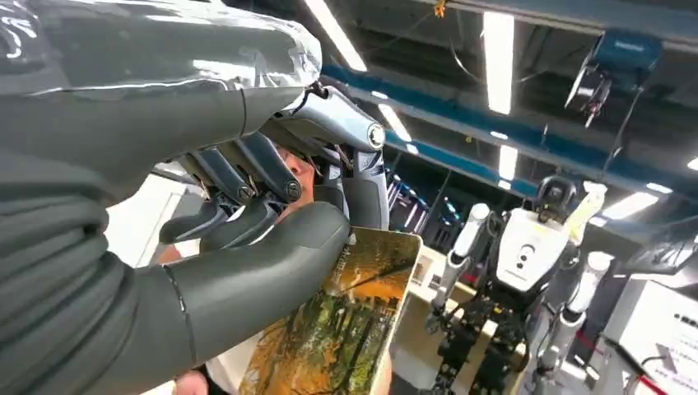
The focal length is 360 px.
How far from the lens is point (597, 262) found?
1610 mm

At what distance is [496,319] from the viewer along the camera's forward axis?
1.794 meters
